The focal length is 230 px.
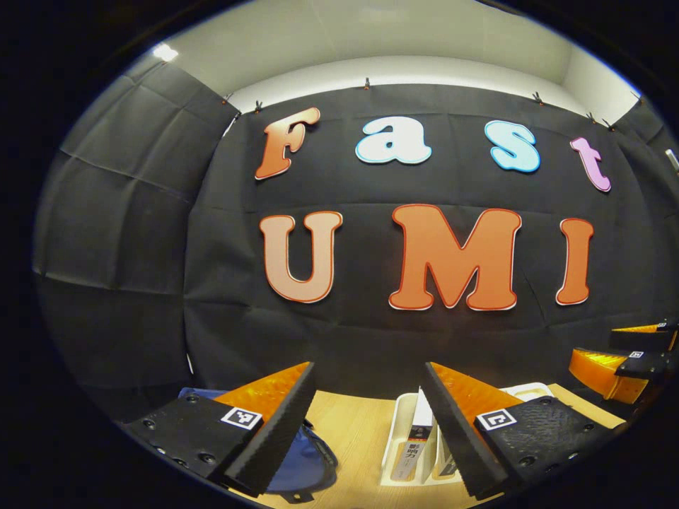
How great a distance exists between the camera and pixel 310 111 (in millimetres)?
726

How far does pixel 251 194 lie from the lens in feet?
2.567

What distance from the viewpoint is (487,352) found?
505 millimetres

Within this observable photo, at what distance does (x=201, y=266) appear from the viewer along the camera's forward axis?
738 millimetres

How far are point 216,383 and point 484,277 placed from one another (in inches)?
42.49

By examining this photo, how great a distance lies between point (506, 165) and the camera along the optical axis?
49.1cm

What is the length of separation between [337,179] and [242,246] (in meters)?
0.424

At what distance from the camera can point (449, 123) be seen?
54.5cm

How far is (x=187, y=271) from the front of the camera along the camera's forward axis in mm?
724

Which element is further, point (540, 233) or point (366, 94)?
point (366, 94)

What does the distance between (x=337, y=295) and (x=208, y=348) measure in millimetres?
603

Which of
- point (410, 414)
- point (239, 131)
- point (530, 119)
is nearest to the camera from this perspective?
point (410, 414)

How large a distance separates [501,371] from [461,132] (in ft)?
2.859

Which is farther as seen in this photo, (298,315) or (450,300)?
(298,315)

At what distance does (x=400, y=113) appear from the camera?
0.614m

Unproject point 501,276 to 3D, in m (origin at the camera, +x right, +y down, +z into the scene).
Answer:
(0.430, 0.064, 0.492)

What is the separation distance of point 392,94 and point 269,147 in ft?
1.715

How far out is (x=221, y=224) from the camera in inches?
29.90

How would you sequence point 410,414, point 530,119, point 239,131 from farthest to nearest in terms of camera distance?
1. point 239,131
2. point 530,119
3. point 410,414

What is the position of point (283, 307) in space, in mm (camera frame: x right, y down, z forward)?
(-192, 202, 732)

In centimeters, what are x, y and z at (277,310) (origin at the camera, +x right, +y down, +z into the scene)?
(-21.7, 21.7, 74.0)

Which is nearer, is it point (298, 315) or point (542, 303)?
point (542, 303)

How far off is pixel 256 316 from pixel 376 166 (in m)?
0.704
